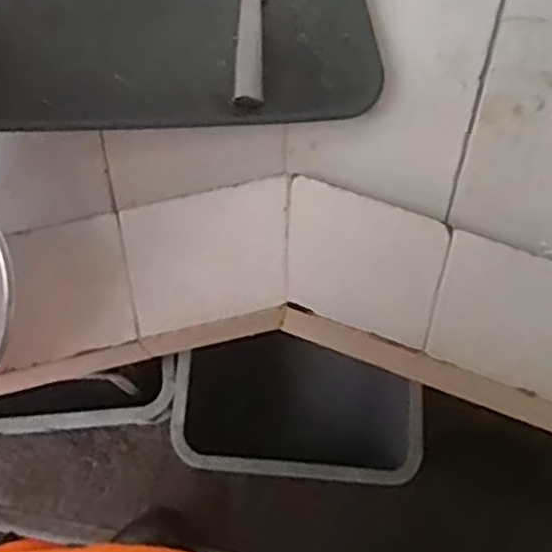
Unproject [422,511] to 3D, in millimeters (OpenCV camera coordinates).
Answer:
(263, 420, 1451)

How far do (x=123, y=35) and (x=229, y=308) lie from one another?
26.3 cm

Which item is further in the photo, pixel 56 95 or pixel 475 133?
pixel 475 133

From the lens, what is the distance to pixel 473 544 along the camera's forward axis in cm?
145.2

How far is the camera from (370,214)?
653 millimetres

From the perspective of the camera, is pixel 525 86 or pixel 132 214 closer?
pixel 132 214

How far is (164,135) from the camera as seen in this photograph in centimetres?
66.2

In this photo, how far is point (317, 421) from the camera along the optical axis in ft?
4.83

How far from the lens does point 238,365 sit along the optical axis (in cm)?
142.0

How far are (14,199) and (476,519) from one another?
1110 millimetres

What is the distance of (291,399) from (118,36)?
0.96m

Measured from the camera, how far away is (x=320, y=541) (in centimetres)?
145.3

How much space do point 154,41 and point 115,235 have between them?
18.3cm

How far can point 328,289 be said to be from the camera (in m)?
0.63

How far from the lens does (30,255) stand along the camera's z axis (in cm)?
62.4

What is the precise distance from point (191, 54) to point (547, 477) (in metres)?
1.14

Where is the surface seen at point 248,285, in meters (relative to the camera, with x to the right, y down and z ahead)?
(-0.025, 0.006, 0.631)

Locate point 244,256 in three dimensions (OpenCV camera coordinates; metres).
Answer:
(-0.028, -0.019, 0.637)

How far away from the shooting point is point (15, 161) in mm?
660

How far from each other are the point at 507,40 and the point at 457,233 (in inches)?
9.40

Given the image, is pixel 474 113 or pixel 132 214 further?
pixel 474 113
